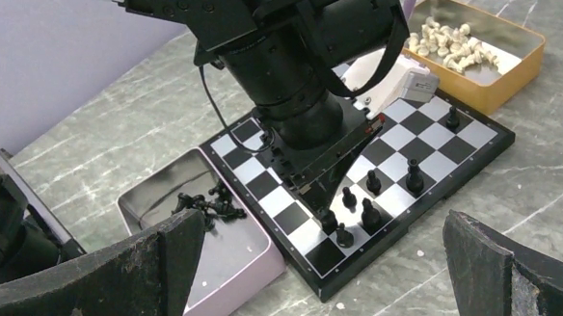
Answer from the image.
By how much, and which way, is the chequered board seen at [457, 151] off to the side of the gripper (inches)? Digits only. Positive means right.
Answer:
5.4
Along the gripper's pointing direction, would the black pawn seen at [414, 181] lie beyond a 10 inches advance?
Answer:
No
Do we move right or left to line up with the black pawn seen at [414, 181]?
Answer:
right
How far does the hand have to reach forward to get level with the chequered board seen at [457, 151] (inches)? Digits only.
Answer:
9.3
